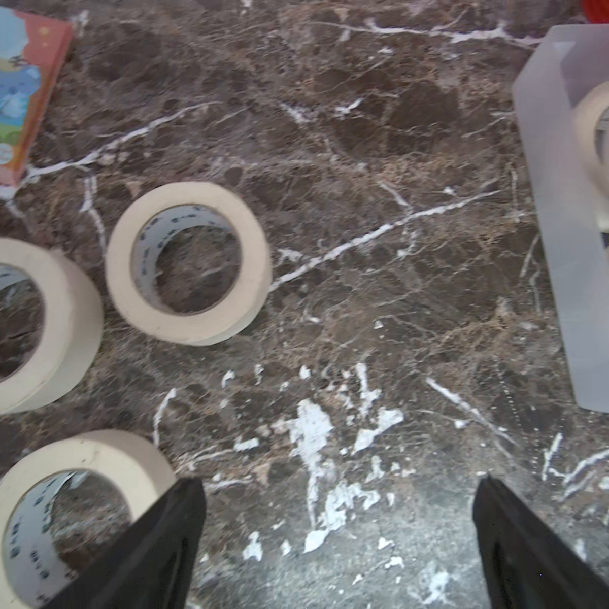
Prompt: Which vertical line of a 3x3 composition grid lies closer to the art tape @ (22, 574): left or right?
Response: left

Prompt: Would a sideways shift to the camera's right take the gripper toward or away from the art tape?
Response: away from

